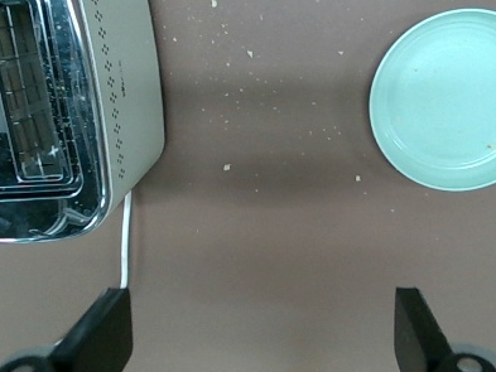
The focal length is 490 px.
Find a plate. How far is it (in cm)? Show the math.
Position in the image: (462, 98)
Edge pixels: (463, 9), (463, 189)
Size in pixels = 189 - 9 = 180 px
True size: about 20.0 cm
Depth = focal length * true size / size in pixels = 490 * 20.0 / 180 = 54.4 cm
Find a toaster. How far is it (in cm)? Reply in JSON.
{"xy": [22, 58], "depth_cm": 38.5}
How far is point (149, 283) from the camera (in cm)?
60.9
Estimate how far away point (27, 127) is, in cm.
38.8
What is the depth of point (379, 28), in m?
0.53
